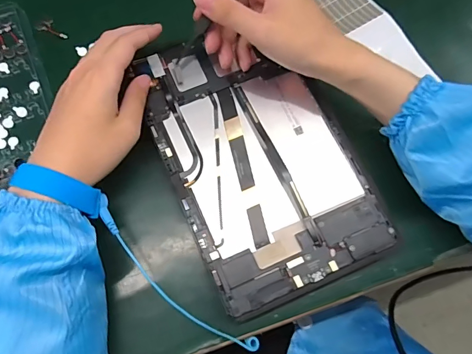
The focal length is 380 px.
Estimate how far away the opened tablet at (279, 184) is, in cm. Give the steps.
Opposite edges: (177, 45), (296, 297)
Actual size ≈ 23.7 cm
Size in the image = sqrt((296 - 177)^2 + (297 - 45)^2) = 279 px
Depth = focal length * actual size / size in the image = 380 * 23.7 / 279 = 32.3 cm
